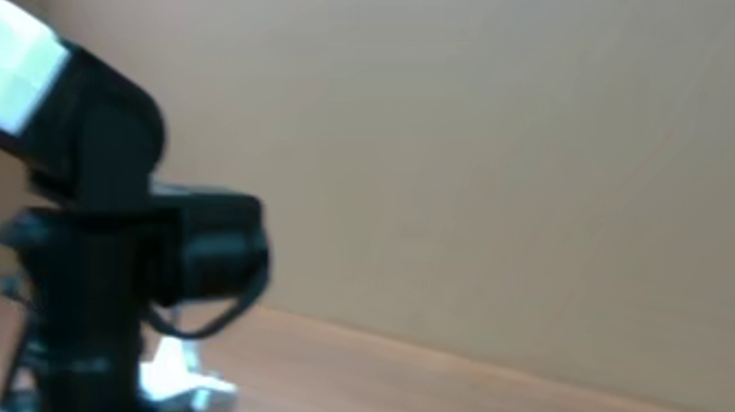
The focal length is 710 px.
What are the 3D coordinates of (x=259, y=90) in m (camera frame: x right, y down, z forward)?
(-0.115, -0.126, 0.822)

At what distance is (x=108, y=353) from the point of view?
375 millimetres

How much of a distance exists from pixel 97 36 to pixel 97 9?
0.032m

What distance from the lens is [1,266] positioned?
1022mm

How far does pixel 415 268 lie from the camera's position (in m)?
0.743

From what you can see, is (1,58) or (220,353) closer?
(1,58)

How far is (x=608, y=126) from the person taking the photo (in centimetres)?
59.5

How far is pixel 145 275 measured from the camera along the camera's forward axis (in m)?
0.388

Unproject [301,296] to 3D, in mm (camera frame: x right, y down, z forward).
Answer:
(-74, 107, 847)

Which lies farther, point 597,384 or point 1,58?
point 597,384

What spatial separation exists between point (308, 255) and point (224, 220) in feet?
1.368

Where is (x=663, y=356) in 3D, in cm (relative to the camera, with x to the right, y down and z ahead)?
(26.4, 13.4, 59.9)

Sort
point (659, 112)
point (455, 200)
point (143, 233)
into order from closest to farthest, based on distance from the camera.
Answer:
1. point (143, 233)
2. point (659, 112)
3. point (455, 200)

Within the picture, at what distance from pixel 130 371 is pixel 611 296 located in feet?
1.366

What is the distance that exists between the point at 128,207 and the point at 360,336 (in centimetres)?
45.3

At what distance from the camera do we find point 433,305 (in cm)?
73.7

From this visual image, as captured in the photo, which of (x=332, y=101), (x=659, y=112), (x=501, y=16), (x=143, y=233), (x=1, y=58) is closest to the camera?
(x=1, y=58)

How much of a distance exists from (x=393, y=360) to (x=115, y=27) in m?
0.554

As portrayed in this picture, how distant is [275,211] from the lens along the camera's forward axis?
2.762ft

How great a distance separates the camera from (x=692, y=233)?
56.8 centimetres

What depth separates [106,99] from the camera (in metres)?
0.354

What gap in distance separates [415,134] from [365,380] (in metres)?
0.244
